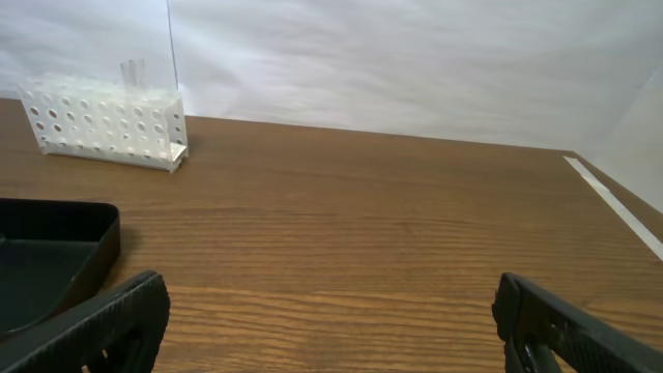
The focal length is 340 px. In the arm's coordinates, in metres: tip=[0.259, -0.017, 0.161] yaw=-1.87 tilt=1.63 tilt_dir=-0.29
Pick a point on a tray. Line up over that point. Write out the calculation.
Tray: pixel (62, 244)
Spot straight below the gripper: below the image
Offset right in the image ≈ -0.248 m
Offset up in the image ≈ 0.158 m
Image right, in the arm's axes = (cos(yaw), sin(yaw)) = (cos(-1.87), sin(-1.87)) = (-0.295, -0.956)
Image up, in the arm's axes = (-sin(yaw), cos(yaw)) = (0.956, -0.295)
Move = offset right × image right + offset up × image up = -0.248 × (-0.295, -0.956) + 0.158 × (0.956, -0.295) = (0.224, 0.190) m
Goal = tip + move = (0.259, -0.017) + (0.224, 0.190) = (0.483, 0.173) m
Length of the move = √(0.224² + 0.190²) = 0.294 m
Lined up to begin with (within 0.02 m)? 0.294 ≥ 0.02, so no
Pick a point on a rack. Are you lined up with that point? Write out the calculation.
Rack: pixel (105, 123)
Spot straight below the gripper: below the image
Offset right in the image ≈ -0.289 m
Offset up in the image ≈ 0.307 m
Image right, in the arm's axes = (cos(yaw), sin(yaw)) = (cos(-1.87), sin(-1.87)) = (-0.295, -0.956)
Image up, in the arm's axes = (-sin(yaw), cos(yaw)) = (0.956, -0.295)
Move = offset right × image right + offset up × image up = -0.289 × (-0.295, -0.956) + 0.307 × (0.956, -0.295) = (0.379, 0.186) m
Goal = tip + move = (0.259, -0.017) + (0.379, 0.186) = (0.638, 0.169) m
Length of the move = √(0.379² + 0.186²) = 0.422 m
Lined up (within 0.02 m)? 0.422 ≥ 0.02, so no
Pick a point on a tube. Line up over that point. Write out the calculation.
Tube: pixel (136, 73)
Spot straight below the gripper: below the image
Offset right in the image ≈ -0.263 m
Offset up in the image ≈ 0.348 m
Image right, in the arm's axes = (cos(yaw), sin(yaw)) = (cos(-1.87), sin(-1.87)) = (-0.295, -0.956)
Image up, in the arm's axes = (-sin(yaw), cos(yaw)) = (0.956, -0.295)
Move = offset right × image right + offset up × image up = -0.263 × (-0.295, -0.956) + 0.348 × (0.956, -0.295) = (0.410, 0.149) m
Goal = tip + move = (0.259, -0.017) + (0.410, 0.149) = (0.669, 0.132) m
Length of the move = √(0.410² + 0.149²) = 0.436 m
Lined up to begin with (within 0.02 m)? 0.436 ≥ 0.02, so no
